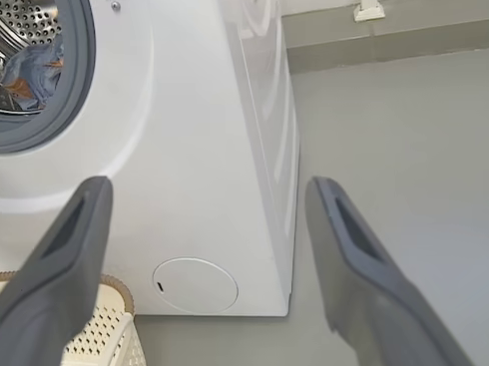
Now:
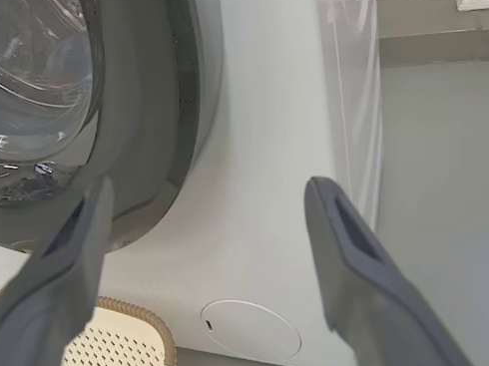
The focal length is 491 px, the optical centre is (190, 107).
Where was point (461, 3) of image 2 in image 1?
[357, 14]
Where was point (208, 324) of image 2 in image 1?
[159, 286]
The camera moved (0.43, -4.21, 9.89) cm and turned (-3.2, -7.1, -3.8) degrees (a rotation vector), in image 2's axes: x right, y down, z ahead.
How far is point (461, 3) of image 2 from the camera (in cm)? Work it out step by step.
Match in image 1: (357, 14)
Lens distortion: small
Corrected for the turn = (357, 14) rotated by (3.2, 7.1, 3.8) degrees = (438, -6)
Parallax in x = 438 - 461 = -23 px
Pixels from centre = 438 - 190 = 248 px
Depth = (focal length × move right - pixels from centre × move ahead) / parallax = (491 × 0.43 - 248 × 9.89) / (-23) = (211.13 - 2452.72) / (-23) = -2241.59 / (-23) = 97.5 cm
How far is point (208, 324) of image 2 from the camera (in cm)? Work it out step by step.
Match in image 1: (159, 286)
Lens distortion: small
Corrected for the turn = (159, 286) rotated by (3.2, 7.1, 3.8) degrees = (209, 255)
Parallax in y = 255 - 324 = -69 px
Pixels from centre = 255 - 107 = 148 px
Depth = (focal length × move down - pixels from centre × move ahead) / parallax = (491 × (-4.21) - 148 × 9.89) / (-69) = (-2067.11 - 1463.72) / (-69) = -3530.83 / (-69) = 51.2 cm
